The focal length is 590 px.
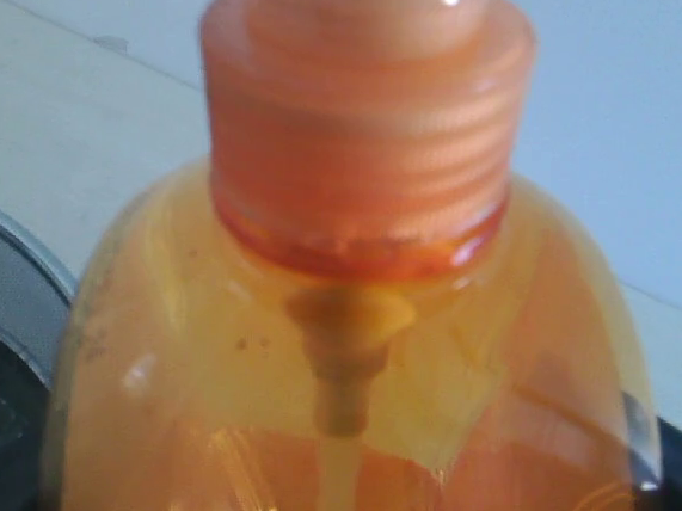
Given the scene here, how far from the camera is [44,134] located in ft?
1.089

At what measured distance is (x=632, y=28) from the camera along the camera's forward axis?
30.1cm

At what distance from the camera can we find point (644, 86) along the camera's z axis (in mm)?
319

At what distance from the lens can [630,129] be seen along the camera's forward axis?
33.8cm

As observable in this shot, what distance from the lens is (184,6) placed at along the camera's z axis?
37.7cm

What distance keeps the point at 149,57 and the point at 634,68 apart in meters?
0.310

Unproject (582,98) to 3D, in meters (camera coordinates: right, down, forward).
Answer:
(0.139, -0.091, 0.335)

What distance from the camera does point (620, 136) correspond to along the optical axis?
344 millimetres

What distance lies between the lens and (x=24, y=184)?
12.10 inches

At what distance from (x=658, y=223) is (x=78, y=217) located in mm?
345

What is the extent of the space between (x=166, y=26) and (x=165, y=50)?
17 mm

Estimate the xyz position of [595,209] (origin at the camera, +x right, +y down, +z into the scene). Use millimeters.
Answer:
(165, -30, 381)

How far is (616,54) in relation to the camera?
312mm

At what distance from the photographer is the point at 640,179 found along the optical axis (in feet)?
1.175

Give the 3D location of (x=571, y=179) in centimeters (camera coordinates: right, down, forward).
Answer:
(14.7, -4.8, 37.2)
